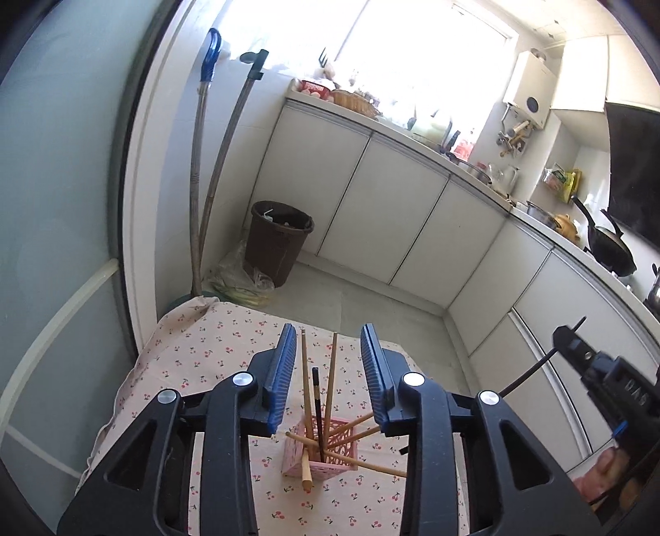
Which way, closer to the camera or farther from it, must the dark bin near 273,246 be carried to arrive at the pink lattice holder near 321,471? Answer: closer
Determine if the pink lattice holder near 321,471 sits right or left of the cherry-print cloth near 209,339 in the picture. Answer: right
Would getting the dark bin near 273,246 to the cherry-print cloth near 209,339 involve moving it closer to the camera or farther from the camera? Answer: closer
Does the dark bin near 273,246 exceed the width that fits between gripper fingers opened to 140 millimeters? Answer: yes
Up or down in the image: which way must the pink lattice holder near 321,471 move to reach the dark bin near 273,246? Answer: up
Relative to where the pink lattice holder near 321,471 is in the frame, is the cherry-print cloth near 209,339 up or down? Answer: up
